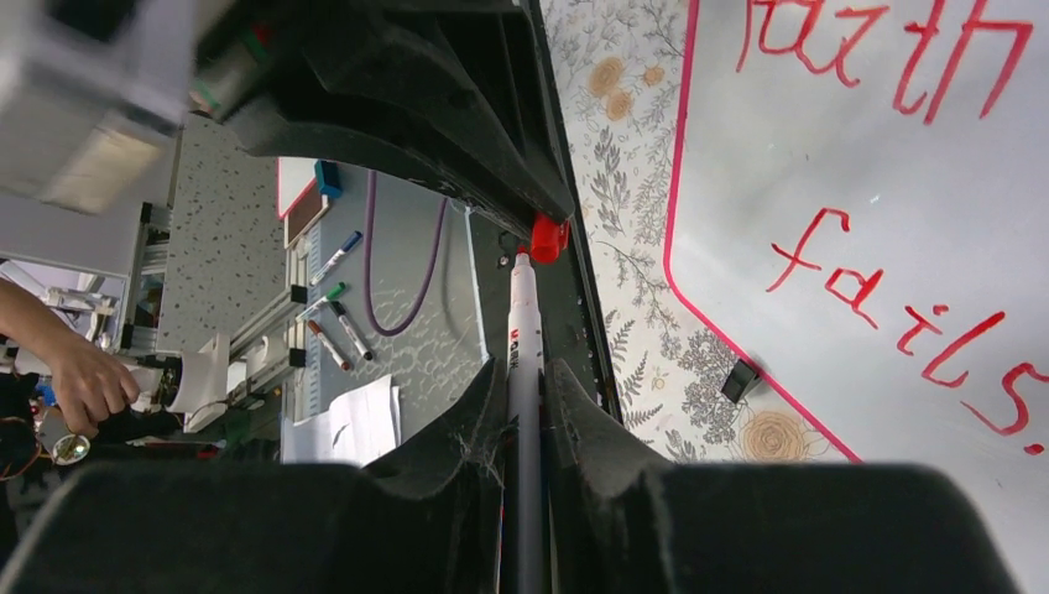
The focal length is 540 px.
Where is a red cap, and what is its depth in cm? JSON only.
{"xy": [548, 232], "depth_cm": 21.5}
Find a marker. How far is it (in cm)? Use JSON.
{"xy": [322, 271], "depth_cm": 81.7}
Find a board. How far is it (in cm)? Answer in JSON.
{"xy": [854, 259], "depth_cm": 23.8}
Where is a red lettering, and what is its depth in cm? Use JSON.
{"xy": [824, 210], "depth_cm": 24.2}
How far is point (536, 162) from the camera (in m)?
0.201
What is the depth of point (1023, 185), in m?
0.170
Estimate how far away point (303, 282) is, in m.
0.867
